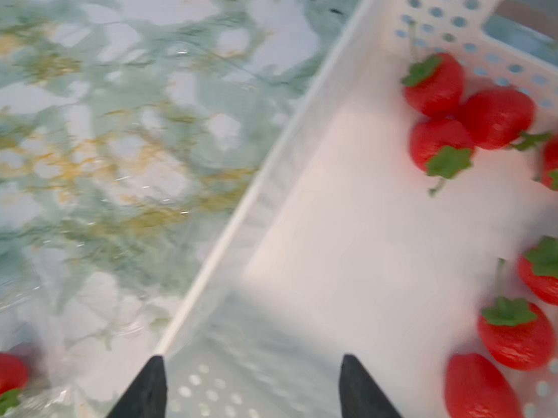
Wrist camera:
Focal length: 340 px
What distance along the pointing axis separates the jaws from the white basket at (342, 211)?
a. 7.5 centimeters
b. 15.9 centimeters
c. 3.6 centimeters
b
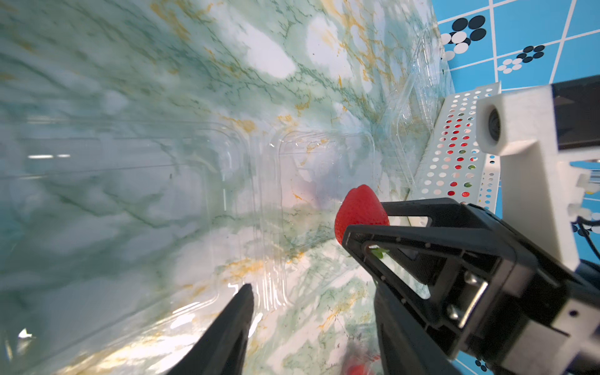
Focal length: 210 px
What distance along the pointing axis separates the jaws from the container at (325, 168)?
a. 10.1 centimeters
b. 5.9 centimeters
a
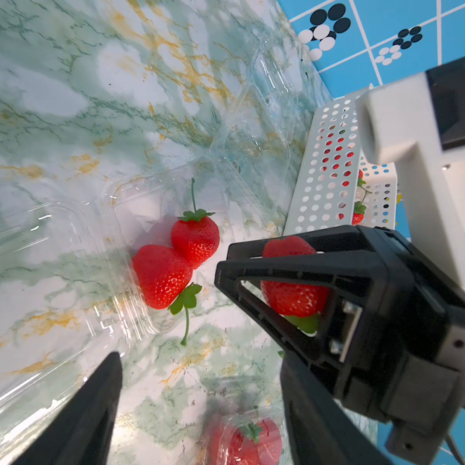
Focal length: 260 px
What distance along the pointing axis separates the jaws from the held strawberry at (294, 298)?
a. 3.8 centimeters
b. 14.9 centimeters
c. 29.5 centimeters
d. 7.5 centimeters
a
